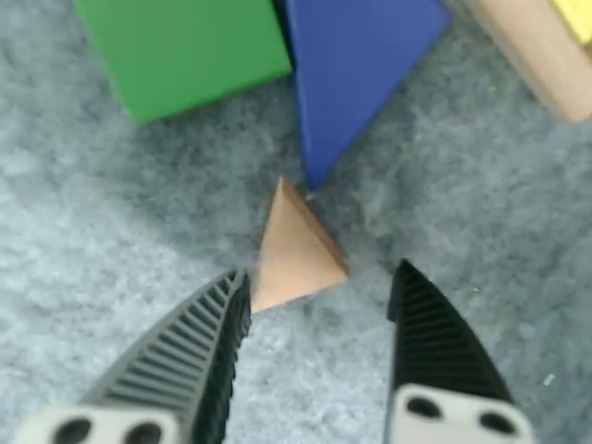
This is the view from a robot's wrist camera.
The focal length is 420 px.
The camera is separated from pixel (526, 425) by 7.1 cm.
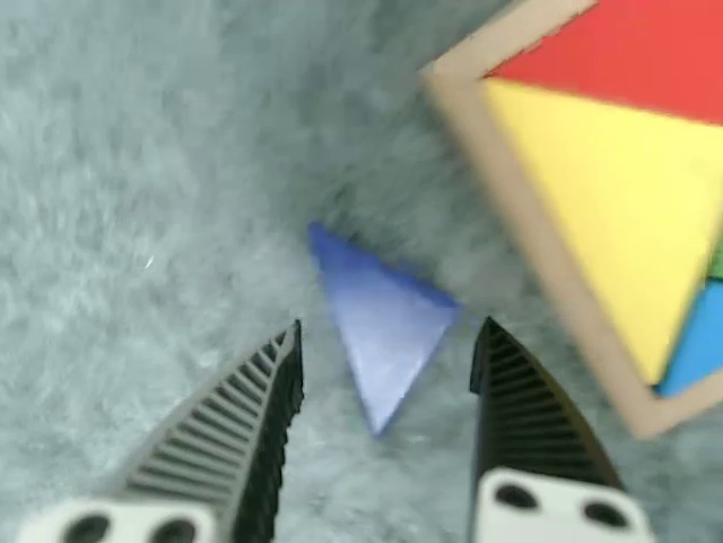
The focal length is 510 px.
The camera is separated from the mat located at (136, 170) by 14.3 cm.
